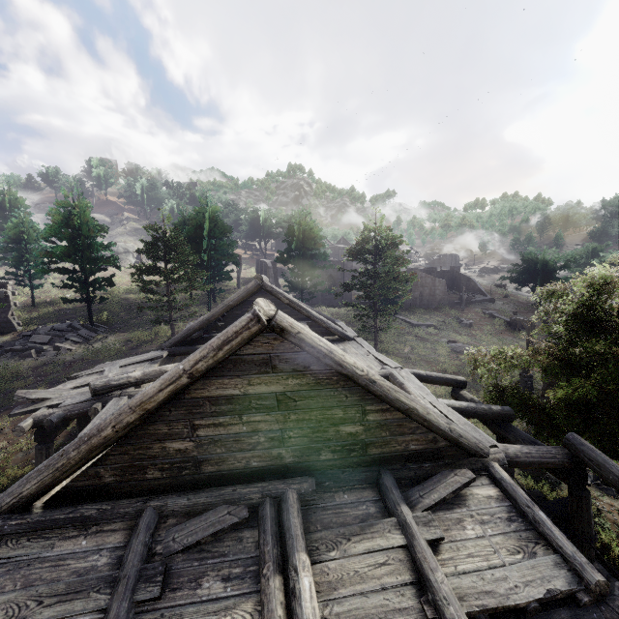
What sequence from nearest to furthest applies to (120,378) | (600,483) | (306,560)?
(306,560), (120,378), (600,483)

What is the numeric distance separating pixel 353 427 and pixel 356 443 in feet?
1.14

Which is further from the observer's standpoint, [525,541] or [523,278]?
[523,278]

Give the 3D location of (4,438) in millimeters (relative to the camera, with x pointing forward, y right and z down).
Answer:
(14102, -13903, 5883)

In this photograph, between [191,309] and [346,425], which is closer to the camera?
[346,425]

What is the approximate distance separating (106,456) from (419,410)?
17.9ft

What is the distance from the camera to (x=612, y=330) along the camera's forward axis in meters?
8.59

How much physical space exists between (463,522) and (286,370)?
386cm

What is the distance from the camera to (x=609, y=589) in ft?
14.9

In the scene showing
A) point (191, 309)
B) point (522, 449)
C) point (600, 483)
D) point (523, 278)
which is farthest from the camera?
point (523, 278)

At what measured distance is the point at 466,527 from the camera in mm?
5055

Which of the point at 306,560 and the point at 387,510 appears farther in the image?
the point at 387,510

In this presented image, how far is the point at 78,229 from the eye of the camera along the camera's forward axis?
80.9 feet

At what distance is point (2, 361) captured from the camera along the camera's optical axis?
21.1 m

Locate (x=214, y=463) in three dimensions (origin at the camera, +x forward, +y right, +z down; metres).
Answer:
(5.39, -1.66, 2.69)

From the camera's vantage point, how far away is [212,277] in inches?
1286

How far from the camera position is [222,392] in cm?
519

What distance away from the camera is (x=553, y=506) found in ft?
27.8

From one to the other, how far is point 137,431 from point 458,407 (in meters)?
7.91

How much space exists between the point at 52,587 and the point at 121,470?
4.86 feet

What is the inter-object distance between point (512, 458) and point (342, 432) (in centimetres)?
380

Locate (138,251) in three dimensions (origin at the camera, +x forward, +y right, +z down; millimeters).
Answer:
(22562, -12445, -4195)

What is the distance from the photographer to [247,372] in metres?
5.19
